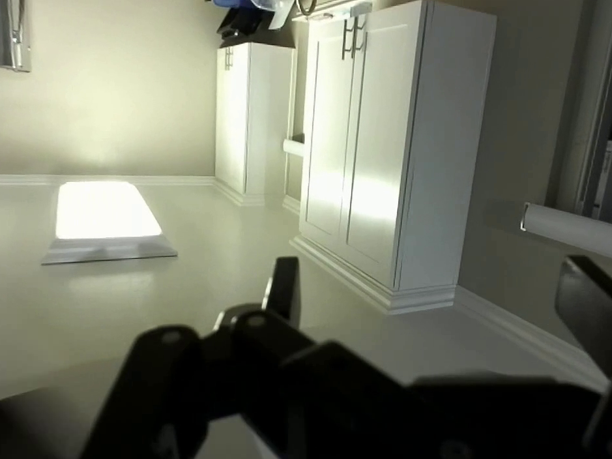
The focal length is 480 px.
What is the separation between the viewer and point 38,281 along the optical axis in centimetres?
192.8

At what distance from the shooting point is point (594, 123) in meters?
1.384

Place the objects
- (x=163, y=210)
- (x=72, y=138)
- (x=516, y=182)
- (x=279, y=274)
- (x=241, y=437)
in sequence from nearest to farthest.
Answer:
(x=279, y=274)
(x=241, y=437)
(x=516, y=182)
(x=163, y=210)
(x=72, y=138)

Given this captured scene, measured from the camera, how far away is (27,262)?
2.116m

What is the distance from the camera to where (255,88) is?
133.42 inches

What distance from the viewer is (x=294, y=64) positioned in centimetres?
343.7

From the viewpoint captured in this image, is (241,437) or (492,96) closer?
(241,437)

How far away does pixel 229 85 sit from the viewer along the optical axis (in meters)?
3.702

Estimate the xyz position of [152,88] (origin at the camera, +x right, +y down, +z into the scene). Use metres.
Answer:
(-1.189, -1.099, 3.835)

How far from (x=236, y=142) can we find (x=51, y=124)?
4.359ft

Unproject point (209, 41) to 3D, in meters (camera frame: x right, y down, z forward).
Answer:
(-0.767, -1.511, 3.919)

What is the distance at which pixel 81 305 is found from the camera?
173.3 cm

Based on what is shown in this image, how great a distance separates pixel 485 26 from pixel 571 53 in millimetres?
361

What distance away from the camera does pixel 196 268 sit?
2.154 m

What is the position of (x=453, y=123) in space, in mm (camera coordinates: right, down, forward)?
(544, -391, 1728)

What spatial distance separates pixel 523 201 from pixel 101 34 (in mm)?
3282

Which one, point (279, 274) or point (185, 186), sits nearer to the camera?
point (279, 274)

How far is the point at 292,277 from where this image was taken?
0.466 ft

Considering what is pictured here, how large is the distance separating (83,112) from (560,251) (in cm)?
343.9

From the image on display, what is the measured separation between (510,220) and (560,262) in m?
0.249

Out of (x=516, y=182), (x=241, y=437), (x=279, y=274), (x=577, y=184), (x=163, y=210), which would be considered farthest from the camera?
(x=163, y=210)

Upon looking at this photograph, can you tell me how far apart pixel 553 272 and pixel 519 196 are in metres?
0.295
